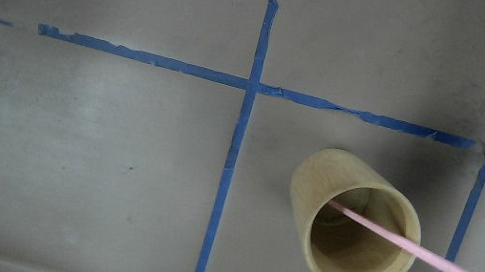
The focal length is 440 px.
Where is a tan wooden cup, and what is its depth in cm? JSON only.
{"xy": [352, 261], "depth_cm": 35.4}
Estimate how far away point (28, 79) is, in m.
0.42
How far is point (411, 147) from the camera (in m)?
0.42
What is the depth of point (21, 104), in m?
0.43
